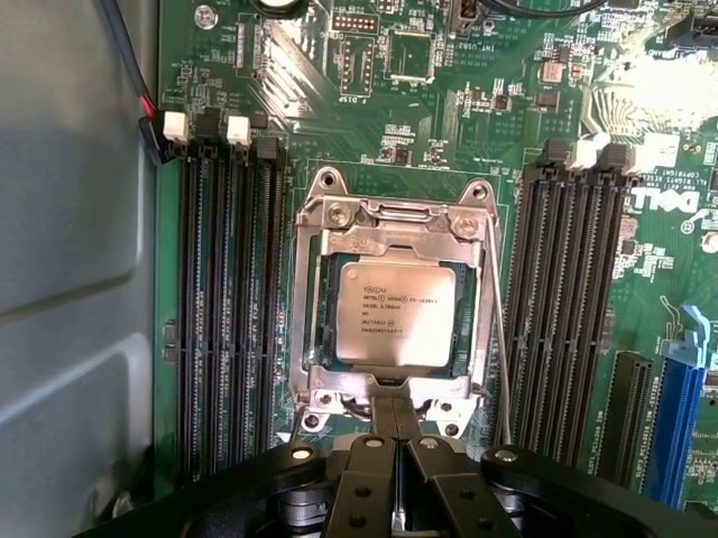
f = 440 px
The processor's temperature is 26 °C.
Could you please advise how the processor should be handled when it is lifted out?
Hold it gently by its edges and avoid touching the contacts underneath.
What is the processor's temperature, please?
26 °C
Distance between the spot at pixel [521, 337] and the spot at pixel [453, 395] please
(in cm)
3.4
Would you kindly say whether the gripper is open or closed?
It looks closed.
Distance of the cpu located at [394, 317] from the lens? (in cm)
16.1
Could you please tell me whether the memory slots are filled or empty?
They look empty.
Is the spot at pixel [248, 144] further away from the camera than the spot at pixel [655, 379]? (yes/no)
No.
